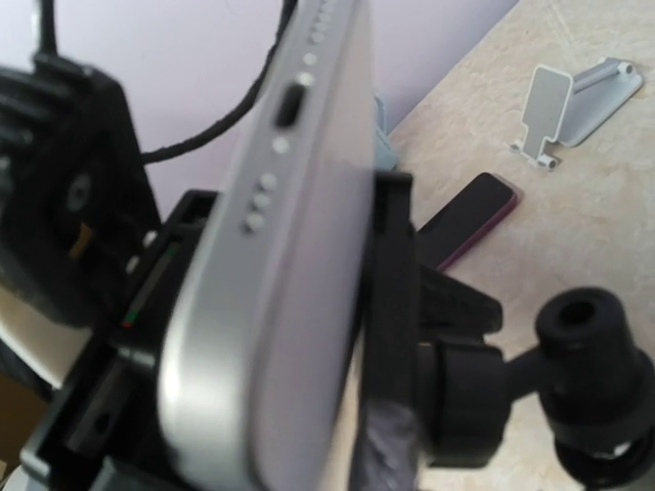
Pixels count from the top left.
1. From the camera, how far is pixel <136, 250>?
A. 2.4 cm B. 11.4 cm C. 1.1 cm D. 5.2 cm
B
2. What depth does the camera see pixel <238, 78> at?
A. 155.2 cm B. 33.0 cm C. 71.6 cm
C
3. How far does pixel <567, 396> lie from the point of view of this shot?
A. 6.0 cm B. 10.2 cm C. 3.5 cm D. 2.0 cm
B
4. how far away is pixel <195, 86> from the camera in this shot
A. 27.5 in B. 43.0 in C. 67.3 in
A
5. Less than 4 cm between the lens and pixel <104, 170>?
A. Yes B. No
B
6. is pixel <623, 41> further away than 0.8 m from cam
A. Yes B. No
B
